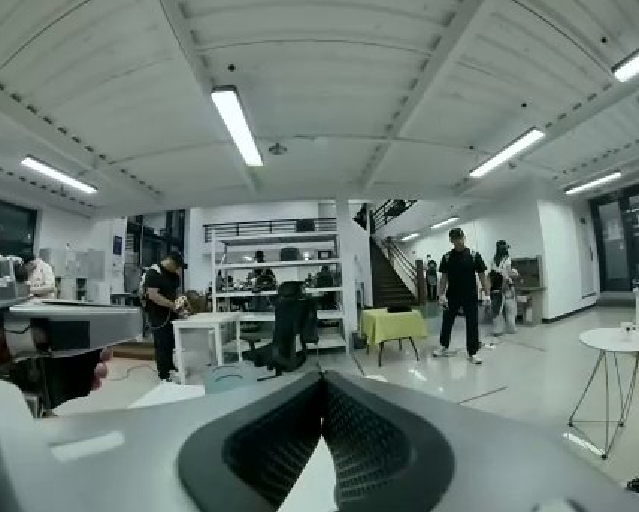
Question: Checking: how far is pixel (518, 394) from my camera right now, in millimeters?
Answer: 1354 mm

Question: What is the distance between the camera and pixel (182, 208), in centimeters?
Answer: 388.9 cm

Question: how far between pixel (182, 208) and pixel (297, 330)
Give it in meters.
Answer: 3.412 m

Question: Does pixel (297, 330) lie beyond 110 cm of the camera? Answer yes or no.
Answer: Yes

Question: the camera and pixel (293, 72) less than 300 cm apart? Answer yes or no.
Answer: Yes

